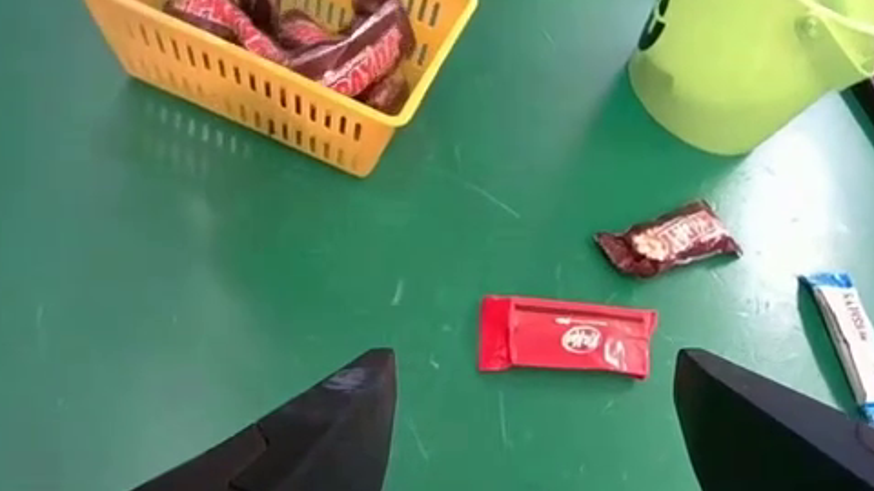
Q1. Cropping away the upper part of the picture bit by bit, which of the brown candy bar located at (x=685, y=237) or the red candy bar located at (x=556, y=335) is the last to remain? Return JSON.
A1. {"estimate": "the red candy bar"}

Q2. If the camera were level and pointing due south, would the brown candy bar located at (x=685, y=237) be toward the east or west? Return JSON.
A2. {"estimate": "west"}

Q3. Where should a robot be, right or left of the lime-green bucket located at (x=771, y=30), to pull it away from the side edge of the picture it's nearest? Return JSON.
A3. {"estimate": "left"}

